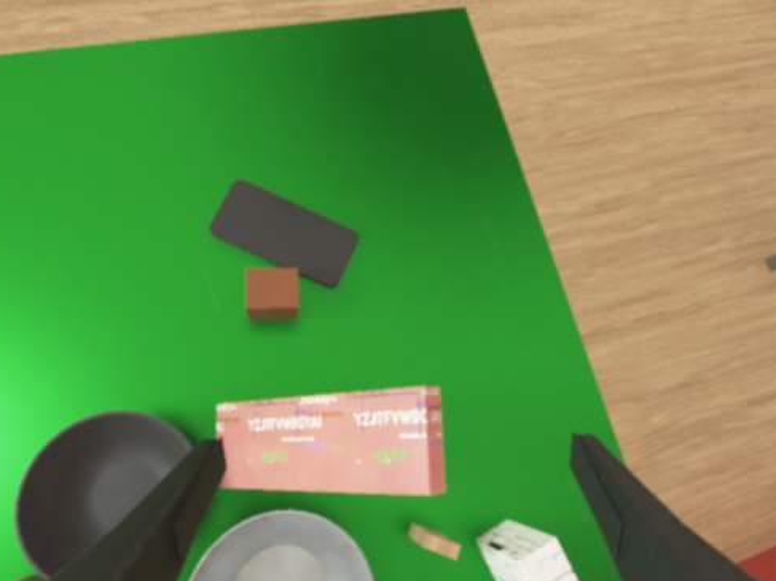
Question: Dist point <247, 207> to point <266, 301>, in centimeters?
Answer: Approximately 12.5cm.

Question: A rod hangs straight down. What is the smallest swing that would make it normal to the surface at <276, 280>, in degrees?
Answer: Approximately 0 degrees.

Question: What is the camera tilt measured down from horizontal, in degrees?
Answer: Approximately 71 degrees.

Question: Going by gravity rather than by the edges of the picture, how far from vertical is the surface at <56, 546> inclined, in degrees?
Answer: Approximately 37 degrees.

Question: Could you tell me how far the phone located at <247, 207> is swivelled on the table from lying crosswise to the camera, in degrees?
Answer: Approximately 22 degrees.

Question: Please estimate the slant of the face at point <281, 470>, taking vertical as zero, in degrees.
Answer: Approximately 45 degrees.

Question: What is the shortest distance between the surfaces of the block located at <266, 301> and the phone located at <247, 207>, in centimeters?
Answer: Approximately 0.8cm.

